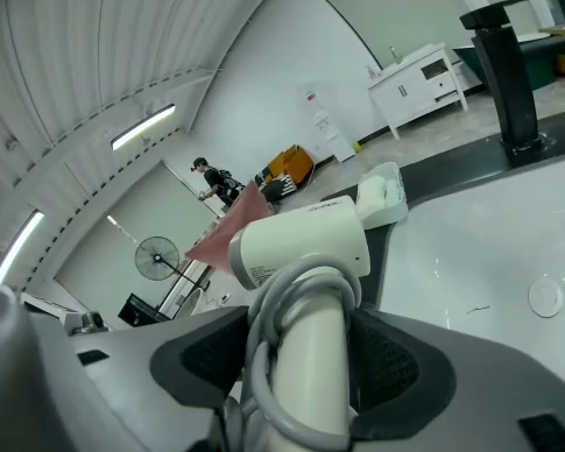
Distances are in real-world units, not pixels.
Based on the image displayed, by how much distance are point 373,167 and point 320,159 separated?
56.89 inches

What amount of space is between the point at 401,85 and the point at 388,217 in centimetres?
224.6

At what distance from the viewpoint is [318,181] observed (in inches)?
108.38

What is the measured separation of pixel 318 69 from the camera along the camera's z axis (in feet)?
6.532

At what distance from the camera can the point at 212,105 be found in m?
3.191

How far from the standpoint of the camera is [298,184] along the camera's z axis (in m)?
3.230

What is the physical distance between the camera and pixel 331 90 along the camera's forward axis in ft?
7.033

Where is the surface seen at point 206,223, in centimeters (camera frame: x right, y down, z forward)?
(-189.4, -6.7, 427.5)

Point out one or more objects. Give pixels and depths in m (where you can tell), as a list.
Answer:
- white hair dryer (302, 239)
- small white box (382, 193): 0.231 m
- black faucet (505, 59)

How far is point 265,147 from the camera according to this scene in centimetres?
347.7

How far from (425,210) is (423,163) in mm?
110

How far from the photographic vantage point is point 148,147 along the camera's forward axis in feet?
10.908

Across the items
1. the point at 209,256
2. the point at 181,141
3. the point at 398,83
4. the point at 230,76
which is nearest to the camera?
the point at 209,256

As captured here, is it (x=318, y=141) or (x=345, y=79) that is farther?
(x=318, y=141)

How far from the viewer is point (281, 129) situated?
3.028 m

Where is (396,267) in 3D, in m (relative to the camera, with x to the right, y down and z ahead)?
(0.136, 0.051, 0.184)

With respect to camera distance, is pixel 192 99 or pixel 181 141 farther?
pixel 181 141

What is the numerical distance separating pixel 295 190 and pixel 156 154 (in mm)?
3393
